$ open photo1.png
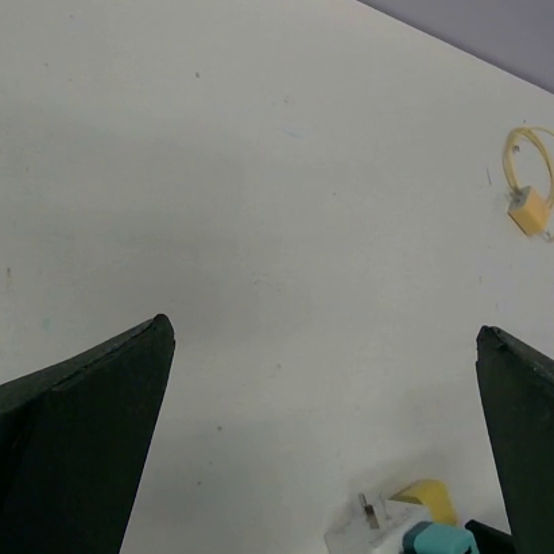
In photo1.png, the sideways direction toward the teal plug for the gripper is right.
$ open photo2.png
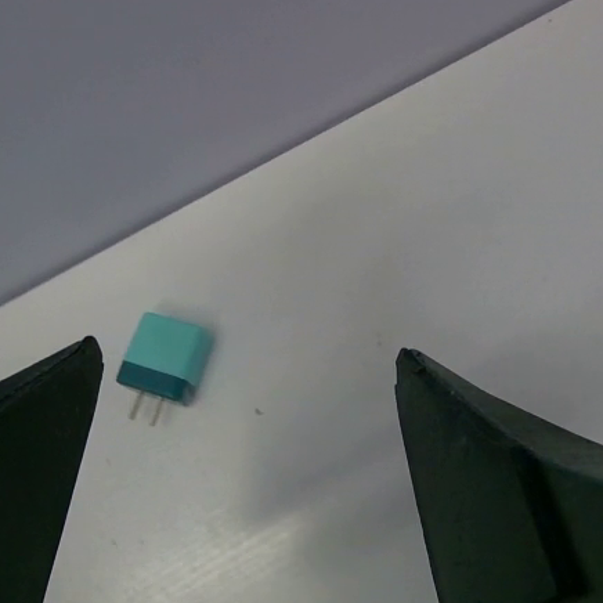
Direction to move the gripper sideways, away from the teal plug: right.
